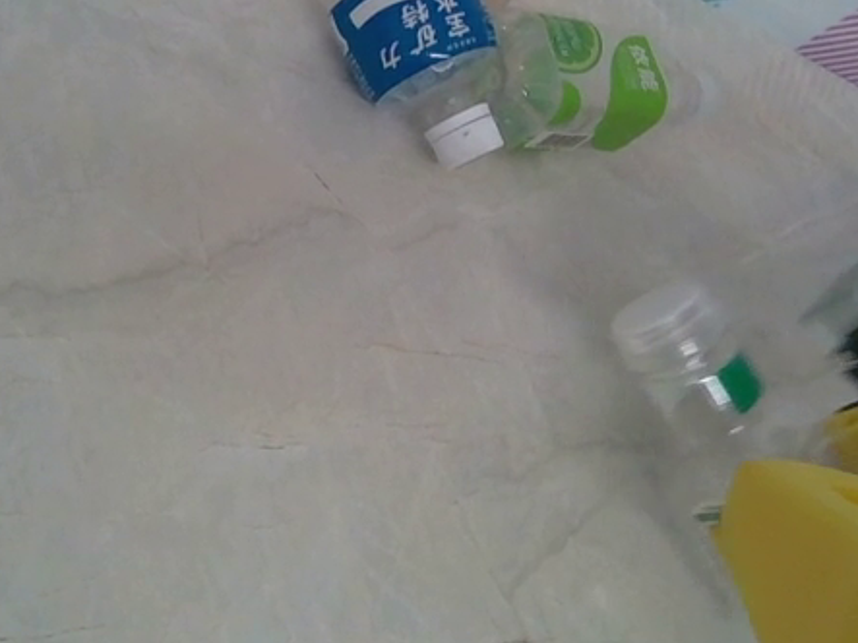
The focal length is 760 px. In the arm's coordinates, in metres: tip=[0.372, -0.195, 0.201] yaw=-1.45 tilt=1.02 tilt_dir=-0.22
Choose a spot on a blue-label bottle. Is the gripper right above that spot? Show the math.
Blue-label bottle: at (407, 30)
Spot straight below the gripper: (64, 569)
Gap right in the image ≈ 0.098 m
Gap up in the image ≈ 0.206 m
Image right, in the arm's axes = (cos(yaw), sin(yaw)) = (cos(-1.45), sin(-1.45)) = (0.121, -0.993)
Image up, in the arm's axes = (-sin(yaw), cos(yaw)) = (0.993, 0.121)
Move = gap right * image right + gap up * image up = 0.098 * (0.121, -0.993) + 0.206 * (0.993, 0.121) = (0.216, -0.072) m
Goal = tip + move = (0.372, -0.195) + (0.216, -0.072) = (0.588, -0.267) m
Distance to move = sqrt(0.216^2 + (-0.072)^2) = 0.228 m
Lined up (within 0.02 m)? 0.228 >= 0.02, so no
